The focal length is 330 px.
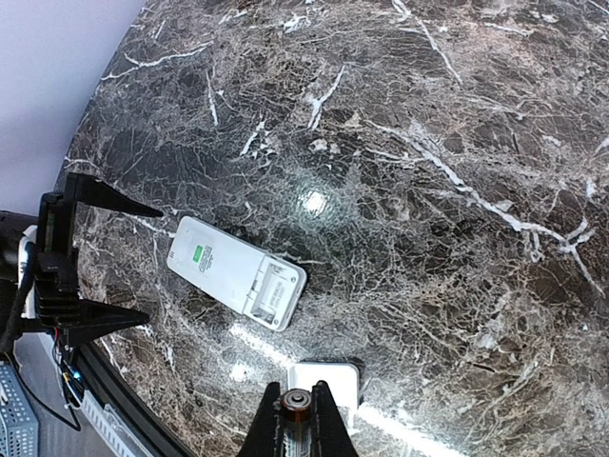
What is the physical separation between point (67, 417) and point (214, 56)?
593mm

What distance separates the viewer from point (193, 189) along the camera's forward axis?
1.063 ft

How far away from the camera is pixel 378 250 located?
0.772 feet

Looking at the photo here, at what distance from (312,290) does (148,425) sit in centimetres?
26.2

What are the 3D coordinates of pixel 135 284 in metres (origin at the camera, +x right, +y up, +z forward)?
(-0.185, -0.063, 0.343)

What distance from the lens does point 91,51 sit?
0.466 m

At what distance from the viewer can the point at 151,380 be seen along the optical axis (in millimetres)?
313

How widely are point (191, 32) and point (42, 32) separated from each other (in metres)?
0.315

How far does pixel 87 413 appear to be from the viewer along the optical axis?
0.358 m

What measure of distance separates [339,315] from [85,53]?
61.7 centimetres

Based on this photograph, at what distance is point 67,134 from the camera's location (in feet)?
1.617

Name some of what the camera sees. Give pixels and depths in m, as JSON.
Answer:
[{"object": "battery", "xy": [296, 402], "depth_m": 0.083}]

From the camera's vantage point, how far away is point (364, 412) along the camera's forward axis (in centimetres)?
21.7

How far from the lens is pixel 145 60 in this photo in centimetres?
42.5

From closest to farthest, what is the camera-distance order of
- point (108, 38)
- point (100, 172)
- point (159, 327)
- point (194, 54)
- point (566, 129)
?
point (566, 129), point (159, 327), point (194, 54), point (100, 172), point (108, 38)

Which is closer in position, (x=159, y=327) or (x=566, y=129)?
(x=566, y=129)

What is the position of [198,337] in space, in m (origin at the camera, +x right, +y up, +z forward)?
(-0.093, -0.103, 0.292)
